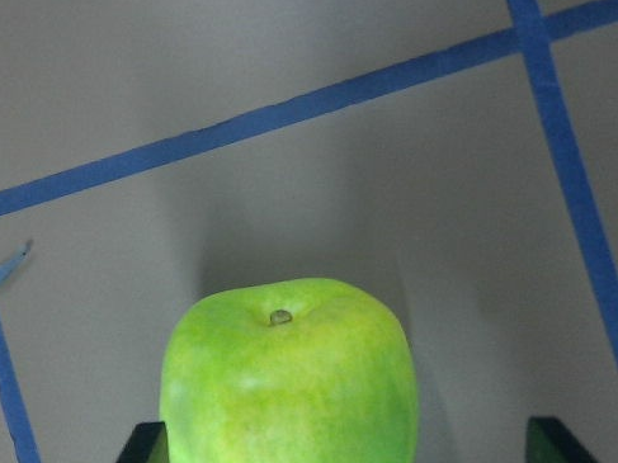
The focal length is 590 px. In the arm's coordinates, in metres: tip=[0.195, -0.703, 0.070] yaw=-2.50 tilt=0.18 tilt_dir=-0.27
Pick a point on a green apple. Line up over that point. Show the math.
Green apple: pixel (289, 396)
Spot straight below the gripper: (343, 431)
Offset right in the image ≈ -0.015 m
Offset up in the image ≈ 0.010 m
Image right, in the arm's axes = (cos(yaw), sin(yaw)) = (cos(-2.50), sin(-2.50)) = (-0.801, -0.598)
Image up, in the arm's axes = (-sin(yaw), cos(yaw)) = (0.598, -0.801)
Move = offset right × image right + offset up × image up = -0.015 × (-0.801, -0.598) + 0.010 × (0.598, -0.801) = (0.018, 0.001) m
Target = tip + move = (0.195, -0.703) + (0.018, 0.001) = (0.213, -0.702) m
Distance to move = √(0.018² + 0.001²) = 0.018 m
Lined up before the move (within 0.02 m)? 0.018 < 0.02, so yes
